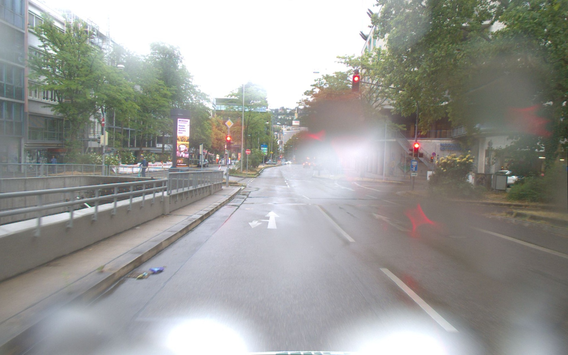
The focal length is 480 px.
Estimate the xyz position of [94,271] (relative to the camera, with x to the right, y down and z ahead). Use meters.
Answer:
(-2.52, 1.20, 6.20)

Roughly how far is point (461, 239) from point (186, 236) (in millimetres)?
6255

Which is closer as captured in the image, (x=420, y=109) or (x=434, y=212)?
(x=434, y=212)

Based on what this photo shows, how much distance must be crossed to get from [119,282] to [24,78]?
45.4 metres

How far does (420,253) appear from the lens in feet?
29.6

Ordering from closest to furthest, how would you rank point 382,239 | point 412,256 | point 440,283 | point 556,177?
point 440,283 < point 412,256 < point 382,239 < point 556,177

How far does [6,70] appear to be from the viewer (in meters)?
41.6

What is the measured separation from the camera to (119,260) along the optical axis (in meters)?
6.98

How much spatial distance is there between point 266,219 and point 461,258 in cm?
690

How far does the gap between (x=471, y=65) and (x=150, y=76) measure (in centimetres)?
4023

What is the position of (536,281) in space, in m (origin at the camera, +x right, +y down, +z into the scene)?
(3.61, 1.48, 6.96)

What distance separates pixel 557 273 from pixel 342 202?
14.1 meters

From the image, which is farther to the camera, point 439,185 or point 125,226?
point 439,185

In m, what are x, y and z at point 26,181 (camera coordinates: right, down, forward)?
(-11.72, 0.28, 21.36)

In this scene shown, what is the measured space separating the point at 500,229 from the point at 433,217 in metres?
2.96

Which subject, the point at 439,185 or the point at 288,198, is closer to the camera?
the point at 288,198

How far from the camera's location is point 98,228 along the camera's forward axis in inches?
330

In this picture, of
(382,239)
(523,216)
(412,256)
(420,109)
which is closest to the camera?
(412,256)

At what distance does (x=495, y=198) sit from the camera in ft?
78.9

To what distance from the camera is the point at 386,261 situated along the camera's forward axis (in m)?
8.25

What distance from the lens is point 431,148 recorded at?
193 ft

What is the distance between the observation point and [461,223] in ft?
47.0

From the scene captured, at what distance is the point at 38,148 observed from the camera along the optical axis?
48.5 m
